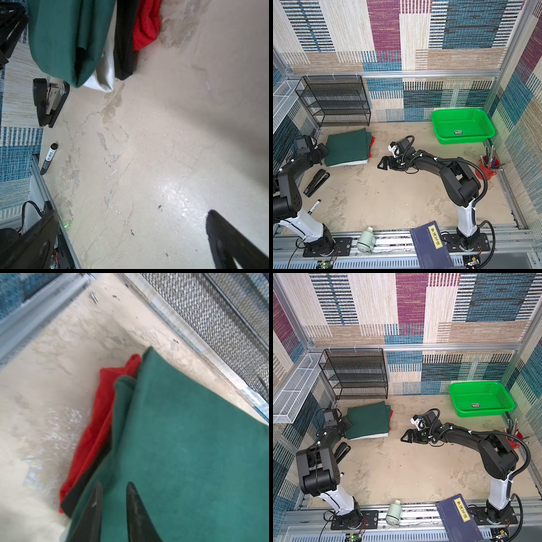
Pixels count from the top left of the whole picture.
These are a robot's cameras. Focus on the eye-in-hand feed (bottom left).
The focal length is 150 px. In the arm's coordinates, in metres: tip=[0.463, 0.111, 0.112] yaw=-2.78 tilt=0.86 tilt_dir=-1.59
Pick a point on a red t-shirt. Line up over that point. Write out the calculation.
Red t-shirt: at (98, 422)
Where the gripper would land: (89, 478)
Gap right in the image ~ 0.013 m
Gap up in the image ~ 0.055 m
Image right, in the arm's axes = (cos(yaw), sin(yaw)) = (cos(-2.78), sin(-2.78)) = (-0.935, -0.354)
Image up, in the arm's axes = (-sin(yaw), cos(yaw)) = (0.354, -0.935)
Move = gap right * image right + gap up * image up = 0.013 * (-0.935, -0.354) + 0.055 * (0.354, -0.935) = (0.007, -0.056) m
New position = tip + move = (0.463, 0.111) + (0.007, -0.056) = (0.470, 0.055) m
Distance to move = sqrt(0.007**2 + (-0.056)**2) = 0.056 m
Already lined up (within 0.02 m)? 0.056 >= 0.02, so no
